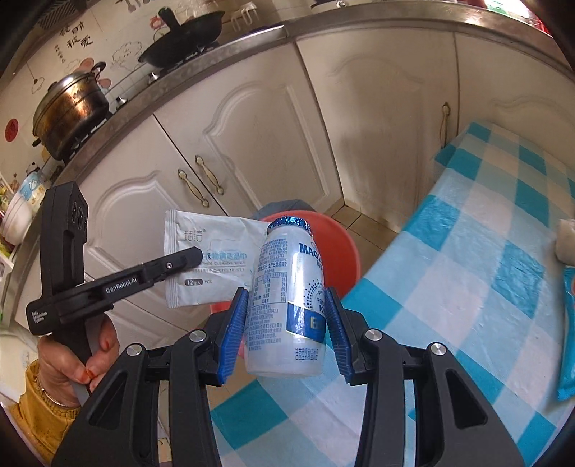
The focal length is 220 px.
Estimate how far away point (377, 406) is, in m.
0.04
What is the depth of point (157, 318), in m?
0.63
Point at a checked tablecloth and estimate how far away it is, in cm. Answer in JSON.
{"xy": [467, 287], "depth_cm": 12.5}
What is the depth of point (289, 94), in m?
0.52
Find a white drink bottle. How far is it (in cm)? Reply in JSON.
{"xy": [287, 302], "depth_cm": 9.7}
